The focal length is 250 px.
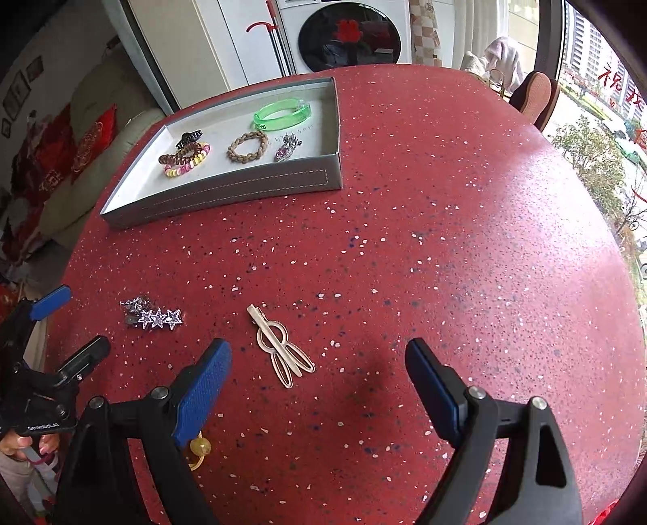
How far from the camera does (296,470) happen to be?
0.11 m

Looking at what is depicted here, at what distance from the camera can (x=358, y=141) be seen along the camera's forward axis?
0.748 feet

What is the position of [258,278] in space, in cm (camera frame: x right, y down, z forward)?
(-4.1, 0.1, 17.2)

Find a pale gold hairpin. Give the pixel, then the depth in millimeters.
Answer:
(281,351), 143 millimeters

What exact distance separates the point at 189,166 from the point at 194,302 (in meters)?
0.18

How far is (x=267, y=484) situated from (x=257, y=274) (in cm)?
14.2

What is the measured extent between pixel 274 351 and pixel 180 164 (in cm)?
27.1

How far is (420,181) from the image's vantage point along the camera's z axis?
18.9 cm

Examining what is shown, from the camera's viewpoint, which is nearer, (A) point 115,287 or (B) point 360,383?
(B) point 360,383

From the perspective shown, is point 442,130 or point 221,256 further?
point 442,130

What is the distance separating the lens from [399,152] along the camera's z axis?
0.21m

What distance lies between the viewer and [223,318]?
162 millimetres

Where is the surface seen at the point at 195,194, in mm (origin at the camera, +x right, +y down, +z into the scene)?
(-110, -74, 199)

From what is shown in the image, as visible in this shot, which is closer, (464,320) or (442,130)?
(464,320)

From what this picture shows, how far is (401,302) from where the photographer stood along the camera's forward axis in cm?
14.6

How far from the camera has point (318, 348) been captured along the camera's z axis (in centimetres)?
14.2

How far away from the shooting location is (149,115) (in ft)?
2.51

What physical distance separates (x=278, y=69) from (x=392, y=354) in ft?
4.59
